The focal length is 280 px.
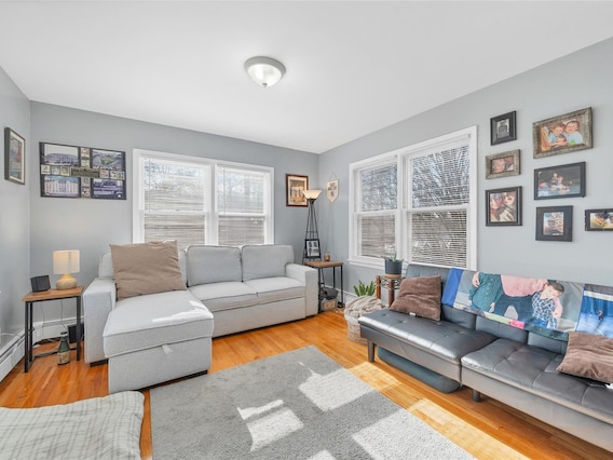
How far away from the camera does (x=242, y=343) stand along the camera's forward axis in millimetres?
3042

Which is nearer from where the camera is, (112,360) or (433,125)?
(112,360)

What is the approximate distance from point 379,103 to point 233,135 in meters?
2.17

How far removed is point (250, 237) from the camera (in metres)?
4.45

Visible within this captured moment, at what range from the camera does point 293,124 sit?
3669 mm

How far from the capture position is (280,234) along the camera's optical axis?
4639 millimetres

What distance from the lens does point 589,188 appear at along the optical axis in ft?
6.47

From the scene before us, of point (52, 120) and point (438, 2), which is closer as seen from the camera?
point (438, 2)

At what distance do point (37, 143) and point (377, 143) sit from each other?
3918mm

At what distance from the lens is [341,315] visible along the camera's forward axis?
12.9 feet

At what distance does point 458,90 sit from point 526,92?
566mm

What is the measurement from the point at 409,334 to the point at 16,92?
13.7ft

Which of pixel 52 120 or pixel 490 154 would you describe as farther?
pixel 52 120

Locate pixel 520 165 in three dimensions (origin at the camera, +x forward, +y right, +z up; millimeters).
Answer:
(2356, 1873, 560)

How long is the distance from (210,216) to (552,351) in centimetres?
390

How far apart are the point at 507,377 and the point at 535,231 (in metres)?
1.31

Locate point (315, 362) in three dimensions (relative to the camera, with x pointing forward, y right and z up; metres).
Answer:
(2.56, 0.09, -1.21)

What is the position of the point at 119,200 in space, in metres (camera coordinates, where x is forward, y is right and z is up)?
(3.51, -2.26, 0.36)

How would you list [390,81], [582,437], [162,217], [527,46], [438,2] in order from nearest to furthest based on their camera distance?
[582,437] → [438,2] → [527,46] → [390,81] → [162,217]

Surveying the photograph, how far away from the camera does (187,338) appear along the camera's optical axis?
2323 millimetres

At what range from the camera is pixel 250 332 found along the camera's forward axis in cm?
338

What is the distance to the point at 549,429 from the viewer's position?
1.65m

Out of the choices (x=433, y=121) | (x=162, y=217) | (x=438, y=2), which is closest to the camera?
(x=438, y=2)
